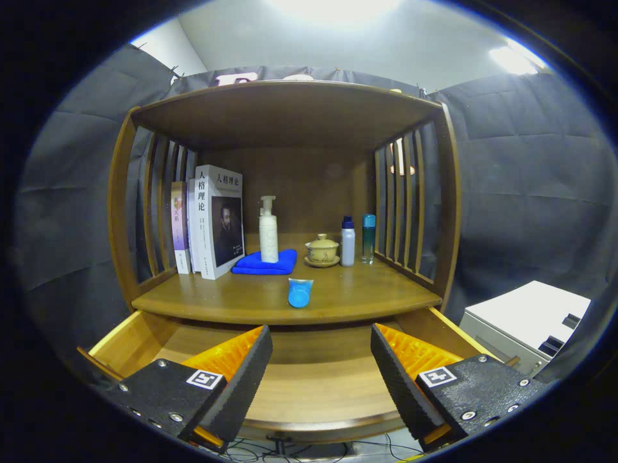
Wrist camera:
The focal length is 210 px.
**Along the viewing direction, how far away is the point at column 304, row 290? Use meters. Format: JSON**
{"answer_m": 0.296}

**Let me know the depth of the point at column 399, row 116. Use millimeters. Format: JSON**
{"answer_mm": 323}

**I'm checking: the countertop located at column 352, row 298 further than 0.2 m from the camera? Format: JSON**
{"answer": true}

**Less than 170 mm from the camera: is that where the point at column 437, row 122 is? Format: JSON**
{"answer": false}

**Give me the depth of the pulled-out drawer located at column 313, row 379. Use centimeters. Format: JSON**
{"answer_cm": 24.1}

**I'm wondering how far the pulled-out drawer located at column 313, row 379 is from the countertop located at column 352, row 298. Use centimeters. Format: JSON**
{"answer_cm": 16.5}

